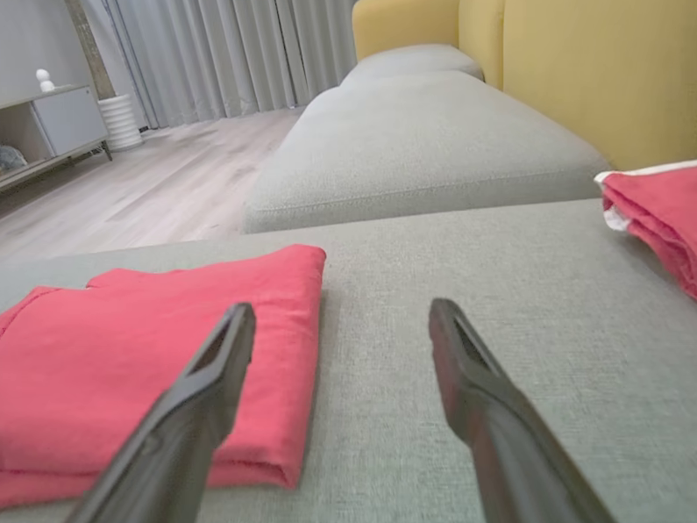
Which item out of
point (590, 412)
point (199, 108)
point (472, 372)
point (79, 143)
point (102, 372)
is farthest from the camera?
point (199, 108)

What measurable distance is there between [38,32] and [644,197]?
360.6 centimetres

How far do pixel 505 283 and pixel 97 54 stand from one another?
3607 mm

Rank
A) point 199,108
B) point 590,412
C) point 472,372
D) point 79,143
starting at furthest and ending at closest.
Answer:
point 199,108 > point 79,143 > point 590,412 > point 472,372

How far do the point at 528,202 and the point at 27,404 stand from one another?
1.881 feet

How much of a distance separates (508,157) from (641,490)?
0.522 meters

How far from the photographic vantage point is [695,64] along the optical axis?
0.482 m

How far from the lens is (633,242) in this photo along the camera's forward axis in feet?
1.018

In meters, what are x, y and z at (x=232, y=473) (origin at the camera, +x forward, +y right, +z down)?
(0.180, -0.050, 0.091)

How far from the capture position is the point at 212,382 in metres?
0.081

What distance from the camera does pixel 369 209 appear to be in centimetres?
60.4

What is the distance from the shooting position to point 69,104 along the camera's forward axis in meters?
2.533

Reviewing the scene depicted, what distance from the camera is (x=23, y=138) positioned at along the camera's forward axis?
2.380 metres

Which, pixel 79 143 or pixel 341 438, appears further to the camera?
pixel 79 143

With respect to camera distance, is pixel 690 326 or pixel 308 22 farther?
pixel 308 22

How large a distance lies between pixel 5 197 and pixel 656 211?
312.6cm

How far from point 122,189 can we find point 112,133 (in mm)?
1156

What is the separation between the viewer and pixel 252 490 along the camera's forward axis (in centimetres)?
18.0

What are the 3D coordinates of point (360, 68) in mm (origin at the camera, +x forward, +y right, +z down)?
(2130, 58, -935)

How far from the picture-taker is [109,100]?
2.987 metres

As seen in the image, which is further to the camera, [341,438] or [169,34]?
[169,34]

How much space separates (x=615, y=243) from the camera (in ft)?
1.021

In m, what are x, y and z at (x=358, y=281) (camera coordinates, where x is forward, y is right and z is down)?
(0.310, 0.007, 0.014)
